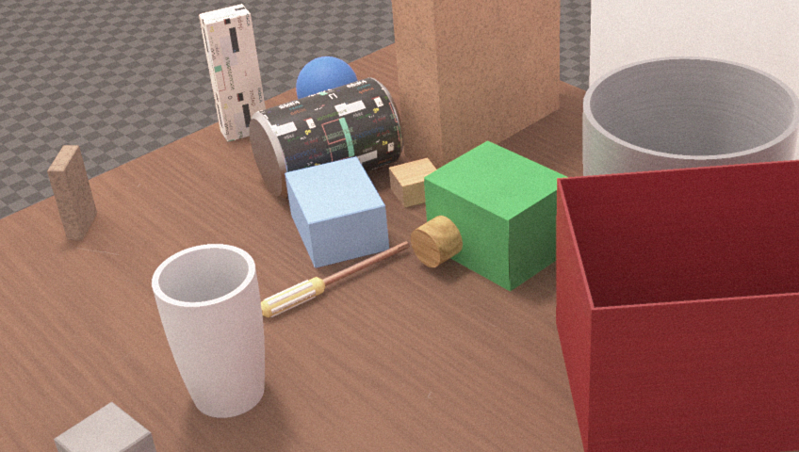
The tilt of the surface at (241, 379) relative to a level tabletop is 83 deg.
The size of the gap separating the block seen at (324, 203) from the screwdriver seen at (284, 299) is 7mm.
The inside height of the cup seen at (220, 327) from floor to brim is 90mm.
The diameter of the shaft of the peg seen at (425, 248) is 31mm.
